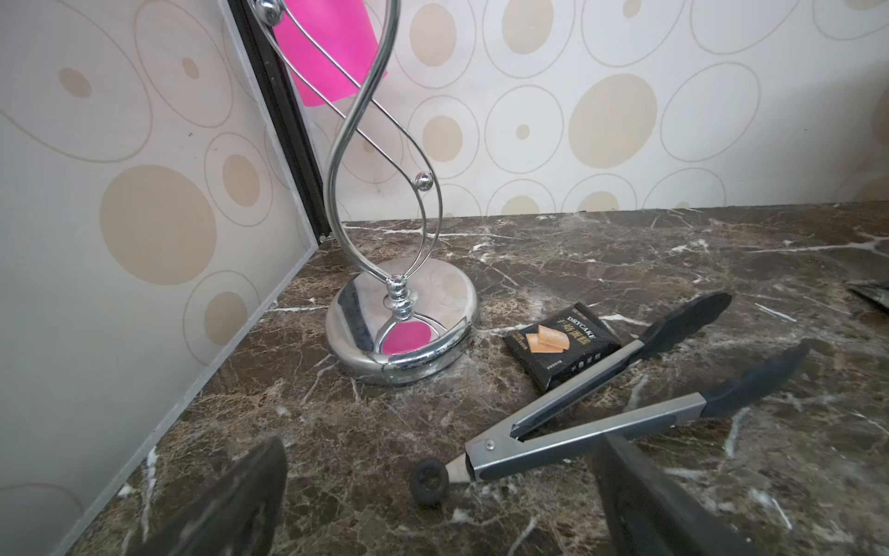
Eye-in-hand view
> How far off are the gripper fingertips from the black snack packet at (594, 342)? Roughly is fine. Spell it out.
eighteen centimetres
